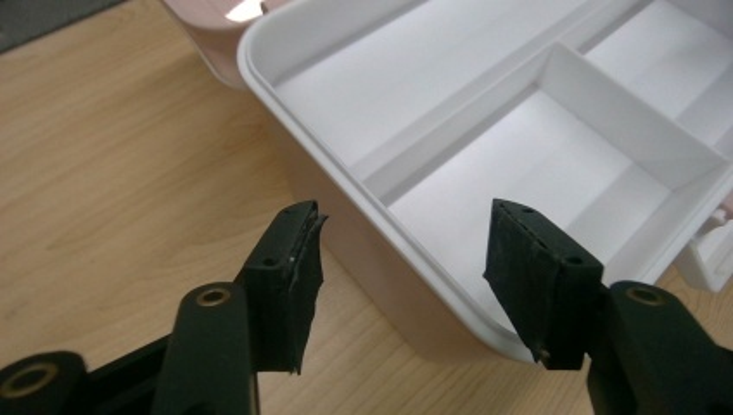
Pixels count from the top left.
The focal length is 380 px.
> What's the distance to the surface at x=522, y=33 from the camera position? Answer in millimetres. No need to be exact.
183
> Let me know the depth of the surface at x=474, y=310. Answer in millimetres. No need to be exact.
84
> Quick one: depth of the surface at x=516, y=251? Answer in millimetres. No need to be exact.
84
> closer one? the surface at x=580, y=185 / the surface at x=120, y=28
surface at x=580, y=185
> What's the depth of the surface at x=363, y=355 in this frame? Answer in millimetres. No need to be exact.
215
